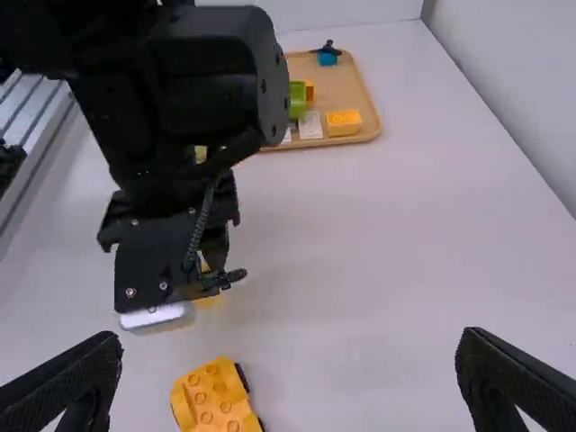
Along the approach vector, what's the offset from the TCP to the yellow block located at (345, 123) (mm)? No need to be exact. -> 436 mm.
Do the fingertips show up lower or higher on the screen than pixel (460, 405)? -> In the photo, the fingertips appear higher than pixel (460, 405).
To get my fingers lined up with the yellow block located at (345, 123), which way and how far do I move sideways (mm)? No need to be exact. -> 76 mm to the right to line up with the yellow block located at (345, 123).
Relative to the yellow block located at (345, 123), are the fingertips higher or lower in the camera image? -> The fingertips are lower in the camera image.
